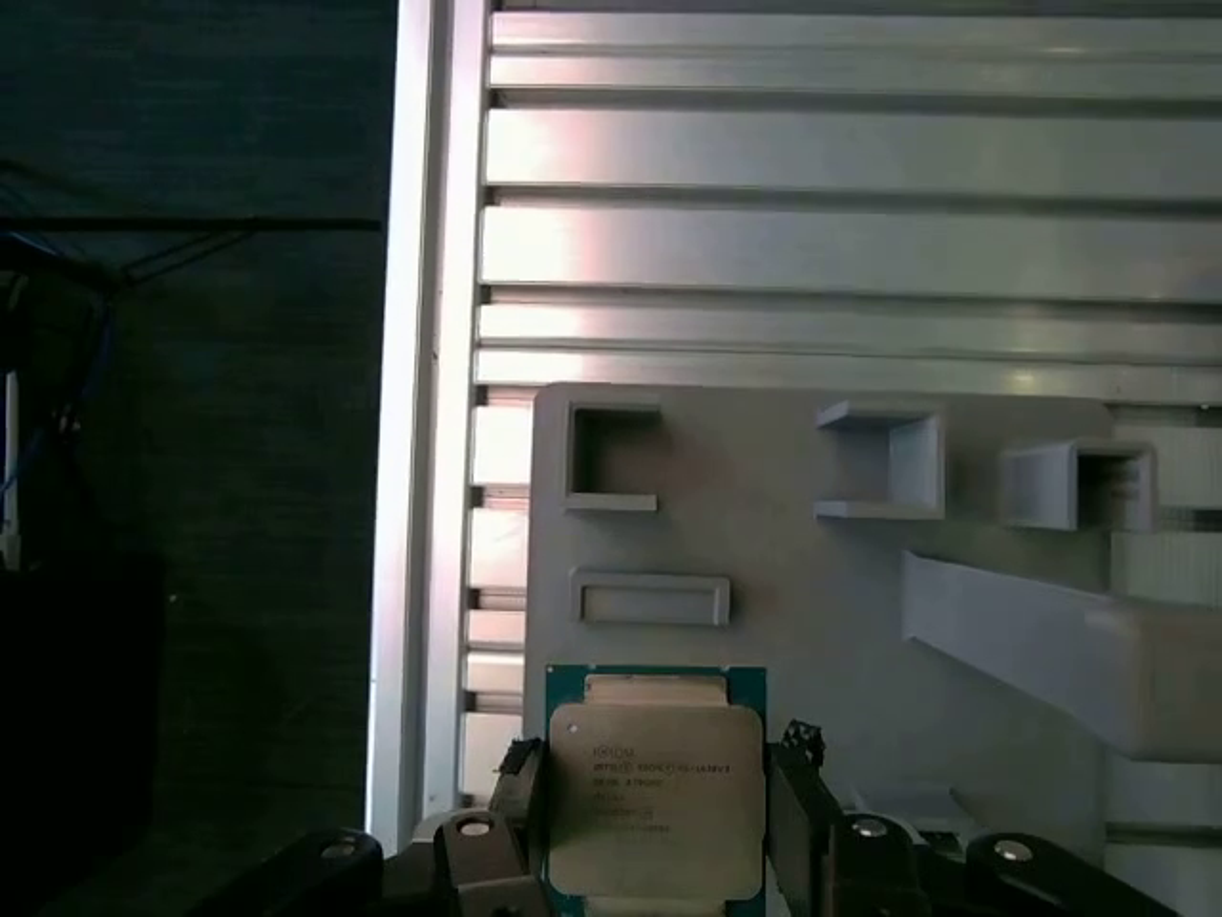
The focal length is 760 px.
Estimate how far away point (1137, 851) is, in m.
0.282
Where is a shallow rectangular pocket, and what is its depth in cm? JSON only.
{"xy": [650, 598], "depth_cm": 27.5}
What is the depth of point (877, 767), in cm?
28.2
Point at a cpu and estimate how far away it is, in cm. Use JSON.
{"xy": [655, 772], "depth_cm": 15.0}
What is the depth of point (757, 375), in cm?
29.4
